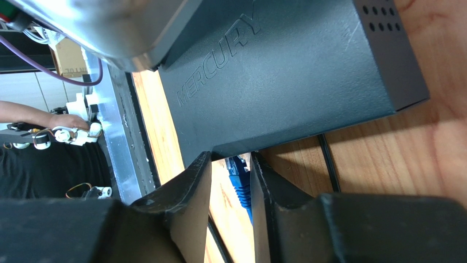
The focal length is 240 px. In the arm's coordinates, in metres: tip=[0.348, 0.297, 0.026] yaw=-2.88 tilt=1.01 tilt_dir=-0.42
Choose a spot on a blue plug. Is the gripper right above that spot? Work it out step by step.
Blue plug: pixel (239, 178)
Spot straight below the gripper: (229, 157)
Gap right in the picture ≈ 0.013 m
Gap up in the picture ≈ -0.008 m
Picture right, in the arm's axes = (cos(yaw), sin(yaw)) = (cos(-2.88), sin(-2.88)) = (-0.966, -0.259)
Picture up, in the arm's axes = (-sin(yaw), cos(yaw)) = (0.259, -0.966)
Move = gap right · picture right + gap up · picture up = 0.013 · (-0.966, -0.259) + (-0.008) · (0.259, -0.966) = (-0.015, 0.004) m
Goal = tip + move = (0.348, 0.297) + (-0.015, 0.004) = (0.333, 0.301) m
Distance to move = √((-0.015)² + 0.004²) = 0.016 m
Lined up (within 0.02 m)? 0.016 < 0.02, so yes
